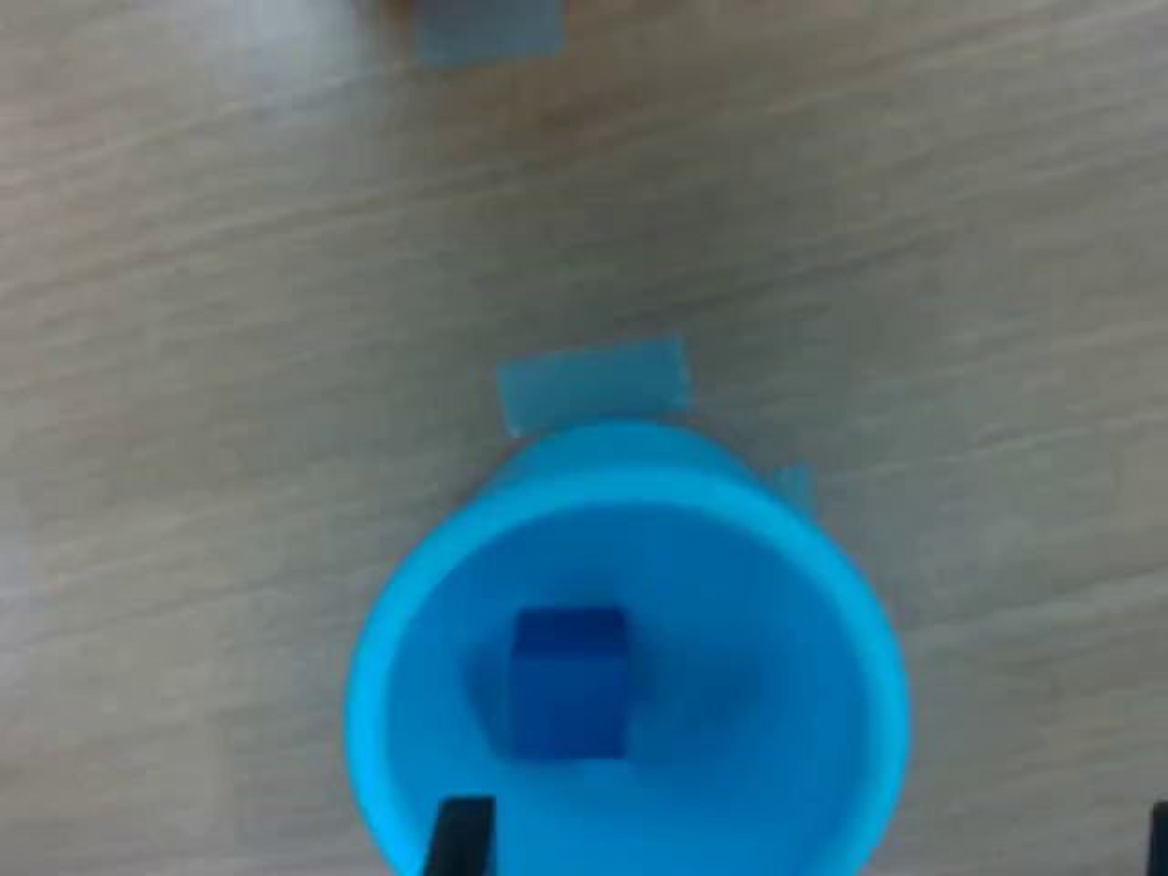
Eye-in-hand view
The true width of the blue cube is 2.6 centimetres.
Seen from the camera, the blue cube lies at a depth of 24.5 centimetres.
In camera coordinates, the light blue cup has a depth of 24.9 centimetres.
